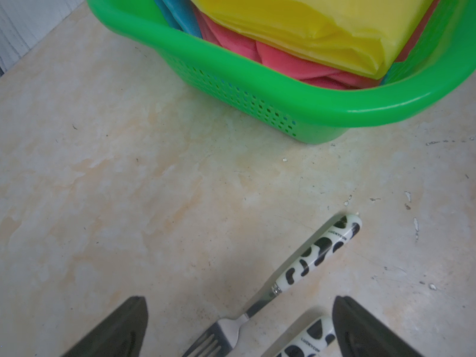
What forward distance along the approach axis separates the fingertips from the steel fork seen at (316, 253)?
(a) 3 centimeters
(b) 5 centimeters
(b)
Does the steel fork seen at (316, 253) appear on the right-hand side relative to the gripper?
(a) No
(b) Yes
(b)
